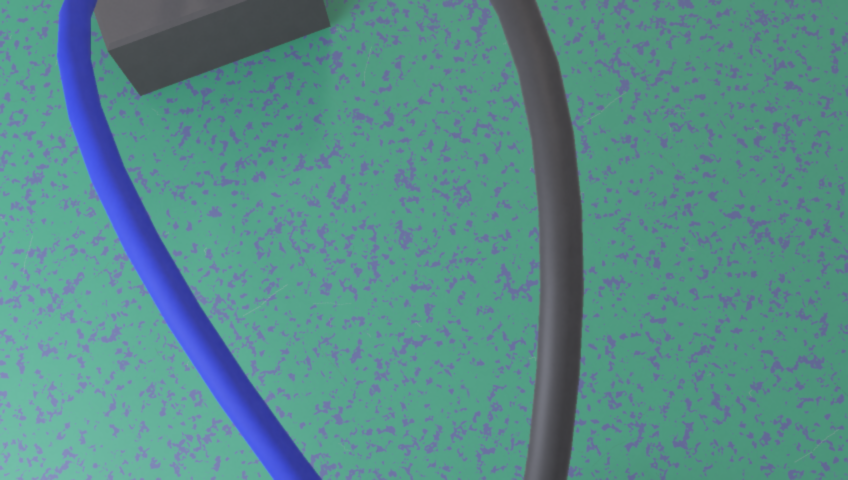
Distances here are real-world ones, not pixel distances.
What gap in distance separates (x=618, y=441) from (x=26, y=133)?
11.13 inches

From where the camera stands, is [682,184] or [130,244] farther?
[682,184]

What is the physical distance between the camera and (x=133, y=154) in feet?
2.194

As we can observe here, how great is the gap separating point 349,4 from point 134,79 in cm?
9.9

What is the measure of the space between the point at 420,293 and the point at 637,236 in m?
0.094

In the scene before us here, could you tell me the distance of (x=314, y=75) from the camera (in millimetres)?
673

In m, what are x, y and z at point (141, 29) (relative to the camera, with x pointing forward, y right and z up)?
(0.612, -0.110, 0.082)

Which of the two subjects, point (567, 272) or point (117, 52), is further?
point (117, 52)

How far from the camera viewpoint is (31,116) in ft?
2.211

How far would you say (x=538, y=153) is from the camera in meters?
0.368

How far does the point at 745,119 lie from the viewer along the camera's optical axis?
0.662 m

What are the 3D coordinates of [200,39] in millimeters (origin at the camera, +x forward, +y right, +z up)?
(636, -91, 81)

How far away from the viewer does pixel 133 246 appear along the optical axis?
40.2 cm

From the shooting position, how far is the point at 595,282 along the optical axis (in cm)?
65.0

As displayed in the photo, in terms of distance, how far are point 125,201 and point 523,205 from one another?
0.909 ft

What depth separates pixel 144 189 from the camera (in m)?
0.665

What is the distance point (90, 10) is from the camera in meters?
0.477

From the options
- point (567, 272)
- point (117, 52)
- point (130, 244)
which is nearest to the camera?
point (567, 272)

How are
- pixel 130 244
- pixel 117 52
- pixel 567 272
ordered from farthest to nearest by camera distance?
1. pixel 117 52
2. pixel 130 244
3. pixel 567 272

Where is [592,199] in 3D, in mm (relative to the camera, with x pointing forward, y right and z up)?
(657, 71, 17)

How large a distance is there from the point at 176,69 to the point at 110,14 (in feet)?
0.166

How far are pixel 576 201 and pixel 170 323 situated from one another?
10.9cm
